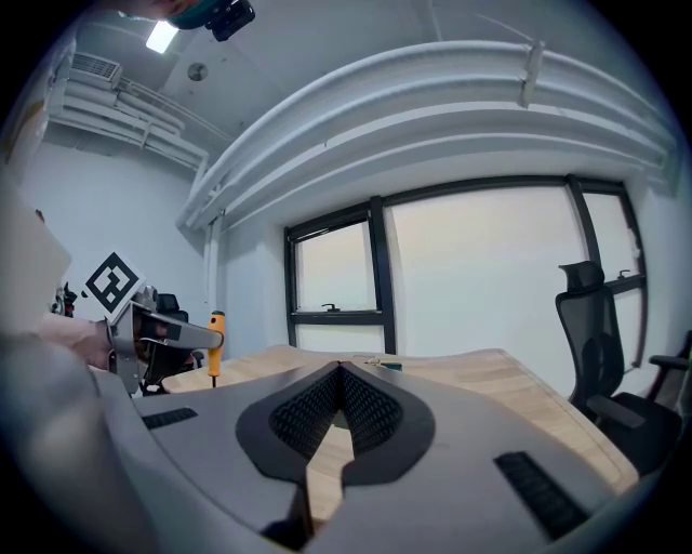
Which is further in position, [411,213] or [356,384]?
[411,213]

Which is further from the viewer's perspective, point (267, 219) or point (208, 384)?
point (267, 219)

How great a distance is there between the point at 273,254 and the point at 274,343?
2.380 feet

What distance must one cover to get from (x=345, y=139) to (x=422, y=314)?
1196 millimetres

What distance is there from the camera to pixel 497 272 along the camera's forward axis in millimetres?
803

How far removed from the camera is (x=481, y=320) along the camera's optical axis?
2.728 ft

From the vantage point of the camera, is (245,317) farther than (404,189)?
Yes

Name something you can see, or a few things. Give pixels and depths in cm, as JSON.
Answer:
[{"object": "screwdriver", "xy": [215, 361], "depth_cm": 18.3}]

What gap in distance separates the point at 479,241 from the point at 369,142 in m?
0.927

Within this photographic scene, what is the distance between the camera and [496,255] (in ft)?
2.653

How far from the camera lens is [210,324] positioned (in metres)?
0.196

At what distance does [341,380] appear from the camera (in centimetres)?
9.8

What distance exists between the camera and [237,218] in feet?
4.750

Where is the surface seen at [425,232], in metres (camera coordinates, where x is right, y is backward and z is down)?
(0.546, -1.019, -0.326)

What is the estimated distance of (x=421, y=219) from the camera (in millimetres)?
1034

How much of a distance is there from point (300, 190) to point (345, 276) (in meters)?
0.730

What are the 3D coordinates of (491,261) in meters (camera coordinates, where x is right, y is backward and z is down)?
(0.921, -0.824, -0.120)

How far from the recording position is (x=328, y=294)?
1.303m
